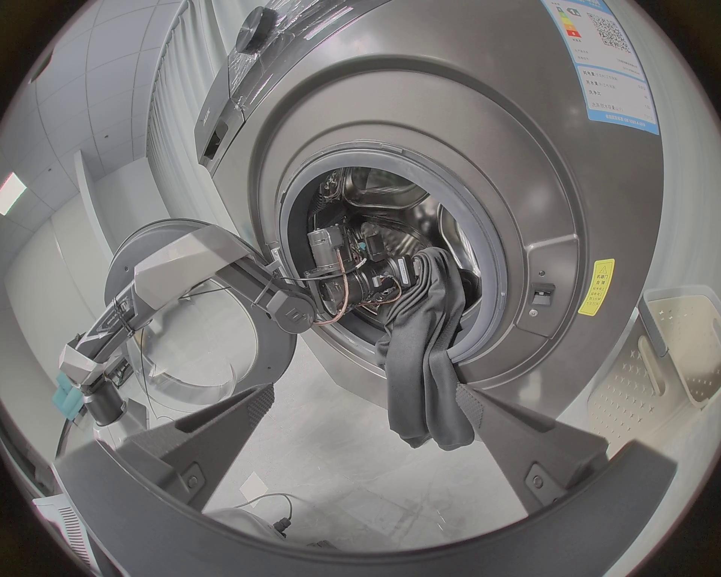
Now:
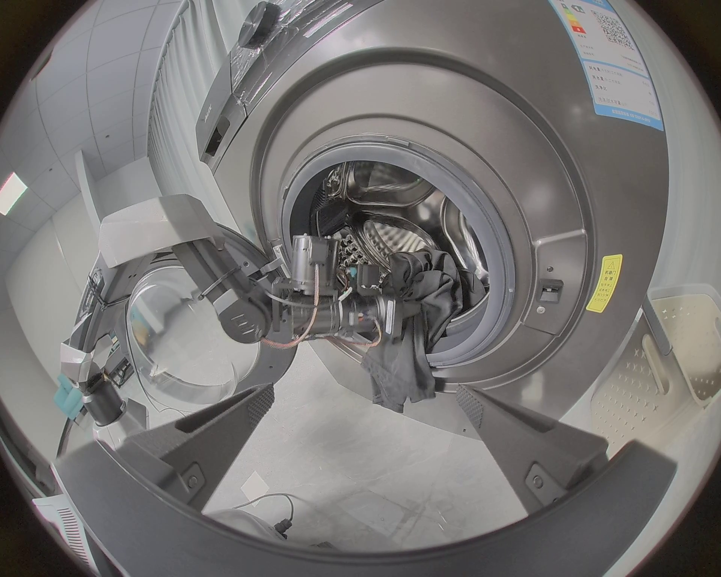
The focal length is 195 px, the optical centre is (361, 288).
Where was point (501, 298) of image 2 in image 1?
[493, 302]
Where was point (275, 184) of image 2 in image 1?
[273, 188]
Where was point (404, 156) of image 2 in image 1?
[398, 163]
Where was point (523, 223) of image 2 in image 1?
[515, 228]
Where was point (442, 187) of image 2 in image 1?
[434, 193]
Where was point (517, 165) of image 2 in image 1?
[509, 172]
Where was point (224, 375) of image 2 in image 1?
[223, 375]
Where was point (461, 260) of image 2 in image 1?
[457, 261]
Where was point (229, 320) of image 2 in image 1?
moved
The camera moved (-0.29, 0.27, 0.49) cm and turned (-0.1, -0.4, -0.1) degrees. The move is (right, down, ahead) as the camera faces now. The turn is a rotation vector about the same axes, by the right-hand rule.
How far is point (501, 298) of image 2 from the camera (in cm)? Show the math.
Same point in image 1: (493, 302)
Lens distortion: too large to triangulate
Estimated depth ≈ 15.6 cm
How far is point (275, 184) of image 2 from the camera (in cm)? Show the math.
Same point in image 1: (273, 188)
Lens distortion: too large to triangulate
Estimated depth ≈ 23.5 cm
